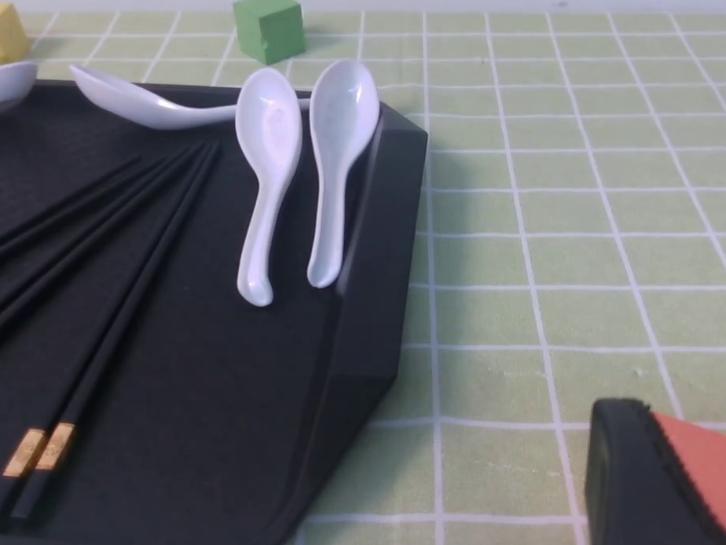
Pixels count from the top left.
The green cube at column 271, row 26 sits 20 in from the camera.
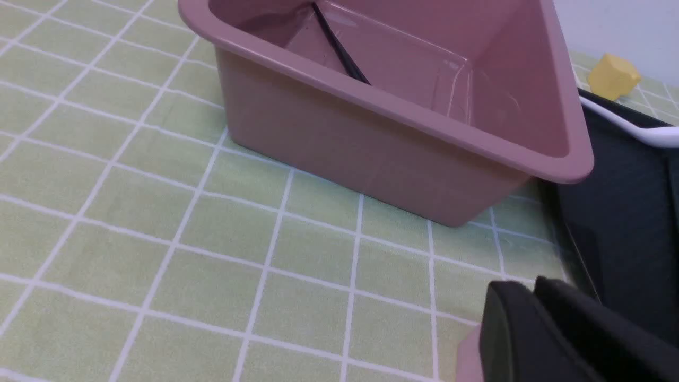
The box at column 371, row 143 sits 10 in from the camera.
